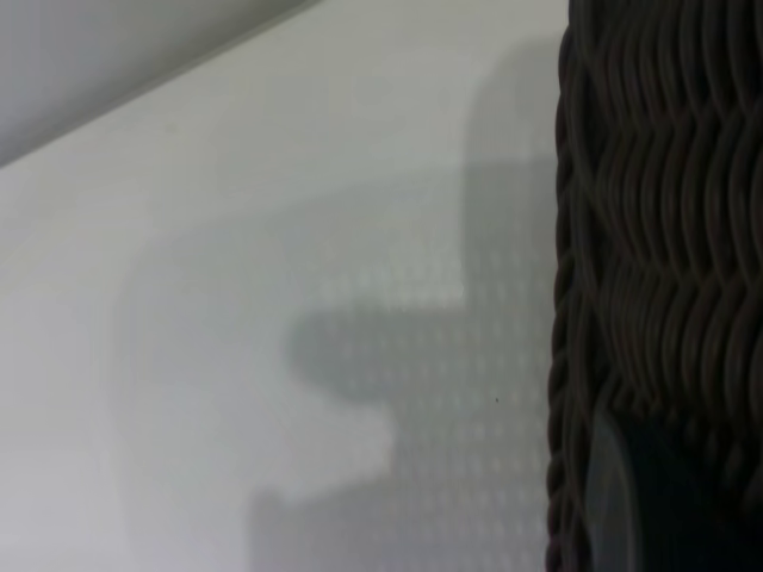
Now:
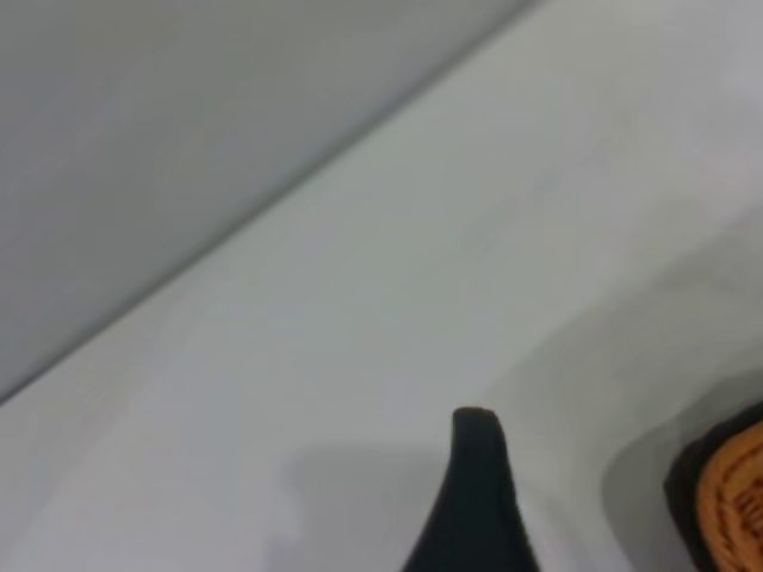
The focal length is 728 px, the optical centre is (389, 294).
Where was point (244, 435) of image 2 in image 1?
[153, 441]
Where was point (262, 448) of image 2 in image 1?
[182, 473]
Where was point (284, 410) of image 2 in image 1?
[236, 407]
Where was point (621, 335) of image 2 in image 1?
out of view
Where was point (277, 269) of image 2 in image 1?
[271, 132]
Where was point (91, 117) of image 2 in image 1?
out of view
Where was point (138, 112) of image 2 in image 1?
out of view
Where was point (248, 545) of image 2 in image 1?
out of view
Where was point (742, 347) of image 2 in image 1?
out of view
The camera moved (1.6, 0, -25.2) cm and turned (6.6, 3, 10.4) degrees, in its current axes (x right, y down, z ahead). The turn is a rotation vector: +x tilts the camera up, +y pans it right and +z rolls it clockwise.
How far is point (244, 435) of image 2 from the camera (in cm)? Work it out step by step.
Same point in image 1: (153, 441)
Lens distortion: small
Corrected for the turn = (153, 441) rotated by (-6.6, -3, -10.4) degrees = (141, 580)
Parallax in y = 580 - 435 = 145 px
Pixels from centre = 580 - 294 = 286 px
Depth = (focal length * move down - pixels from centre * move ahead) / parallax = (728 * 0 - 286 * (-25.2)) / 145 = (0 - (-7207.2)) / 145 = 7207.2 / 145 = 49.7 cm
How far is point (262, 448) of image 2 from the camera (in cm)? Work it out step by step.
Same point in image 1: (182, 473)
Lens distortion: small
Corrected for the turn = (182, 473) rotated by (-6.6, -3, -10.4) degrees = (177, 609)
Parallax in y = 609 - 448 = 161 px
Pixels from centre = 609 - 294 = 315 px
Depth = (focal length * move down - pixels from centre * move ahead) / parallax = (728 * 0 - 315 * (-25.2)) / 161 = (0 - (-7938)) / 161 = 7938 / 161 = 49.3 cm
